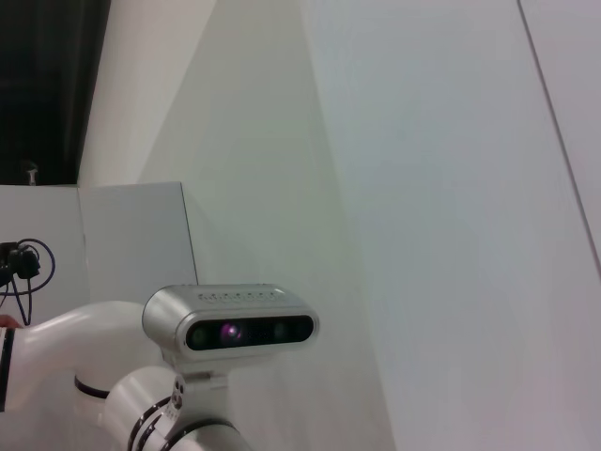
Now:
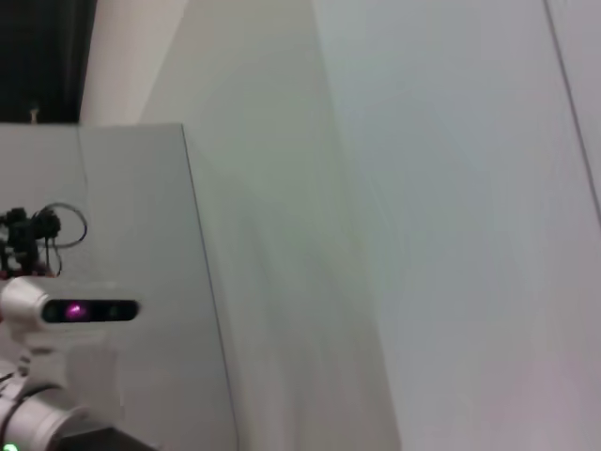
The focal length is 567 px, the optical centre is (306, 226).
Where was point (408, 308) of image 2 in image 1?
[410, 362]
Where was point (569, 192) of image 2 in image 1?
[565, 243]
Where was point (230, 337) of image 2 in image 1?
[226, 397]
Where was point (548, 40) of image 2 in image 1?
[538, 100]
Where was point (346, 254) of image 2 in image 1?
[345, 308]
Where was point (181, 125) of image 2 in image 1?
[180, 184]
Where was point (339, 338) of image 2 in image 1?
[339, 396]
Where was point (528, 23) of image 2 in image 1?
[518, 85]
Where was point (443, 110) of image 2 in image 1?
[439, 166]
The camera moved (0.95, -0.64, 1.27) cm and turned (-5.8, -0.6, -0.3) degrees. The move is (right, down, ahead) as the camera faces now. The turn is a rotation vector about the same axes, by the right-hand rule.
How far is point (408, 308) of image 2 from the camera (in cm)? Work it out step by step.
Same point in image 1: (410, 362)
Lens distortion: small
Corrected for the turn = (410, 362) rotated by (5.8, 0.6, 0.3) degrees = (414, 303)
Parallax in x = 414 - 408 = 6 px, too small to triangulate
Depth by eye ≈ 80.0 cm
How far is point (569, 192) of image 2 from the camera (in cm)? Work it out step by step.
Same point in image 1: (565, 243)
Lens distortion: small
Corrected for the turn = (565, 243) rotated by (5.8, 0.6, 0.3) degrees = (573, 187)
Parallax in y = 187 - 192 = -5 px, too small to triangulate
Depth by eye ≈ 54.9 cm
